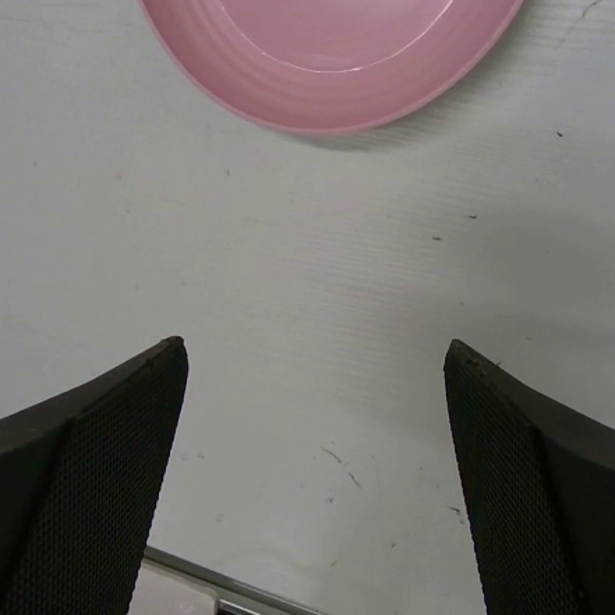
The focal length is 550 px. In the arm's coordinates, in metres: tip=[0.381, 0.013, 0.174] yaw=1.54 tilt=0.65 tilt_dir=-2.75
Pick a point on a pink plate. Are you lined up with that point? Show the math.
Pink plate: at (311, 39)
Spot straight below the gripper: (417, 234)
Error right in the image: about -0.059 m
Error up in the image: about 0.100 m
Image right, in the arm's axes = (cos(yaw), sin(yaw)) = (cos(1.54), sin(1.54)) = (0.031, 1.000)
Image up, in the arm's axes = (-sin(yaw), cos(yaw)) = (-1.000, 0.031)
Move = error right * image right + error up * image up = -0.059 * (0.031, 1.000) + 0.100 * (-1.000, 0.031) = (-0.102, -0.056) m
Target = tip + move = (0.381, 0.013) + (-0.102, -0.056) = (0.279, -0.043) m
Length of the move = sqrt((-0.102)^2 + (-0.056)^2) = 0.116 m
Lined up (within 0.02 m)? 0.116 >= 0.02, so no
